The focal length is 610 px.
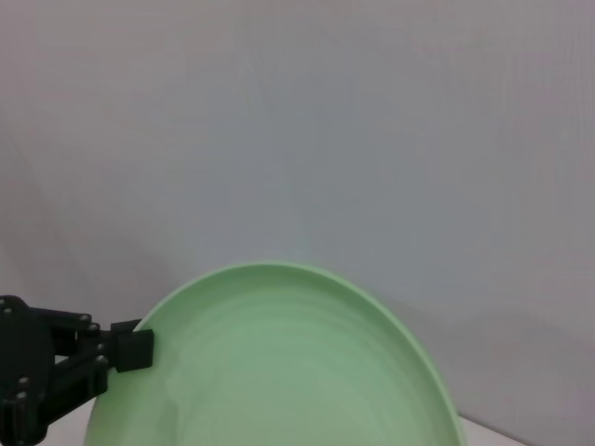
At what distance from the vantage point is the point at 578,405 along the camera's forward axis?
0.43m

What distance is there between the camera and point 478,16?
0.35 metres

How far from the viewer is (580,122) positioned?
337mm

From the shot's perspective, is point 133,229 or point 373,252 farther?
point 133,229

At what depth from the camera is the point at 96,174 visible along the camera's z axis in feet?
2.44

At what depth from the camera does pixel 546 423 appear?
459 millimetres

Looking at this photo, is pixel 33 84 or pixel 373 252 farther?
pixel 33 84

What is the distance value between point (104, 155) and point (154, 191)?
0.08 metres

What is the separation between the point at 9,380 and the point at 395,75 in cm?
28.2

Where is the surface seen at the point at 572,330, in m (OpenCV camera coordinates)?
(0.179, 0.070, 0.404)

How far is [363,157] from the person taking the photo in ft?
1.48

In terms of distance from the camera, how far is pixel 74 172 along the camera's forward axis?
0.78 meters

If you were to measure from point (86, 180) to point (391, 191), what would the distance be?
461 millimetres

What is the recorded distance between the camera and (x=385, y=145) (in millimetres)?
433

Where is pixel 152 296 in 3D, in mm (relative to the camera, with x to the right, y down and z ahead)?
(-190, 97, 809)

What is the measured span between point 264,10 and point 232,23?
0.120 feet

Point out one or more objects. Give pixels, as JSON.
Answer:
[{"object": "plate", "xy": [295, 385]}]
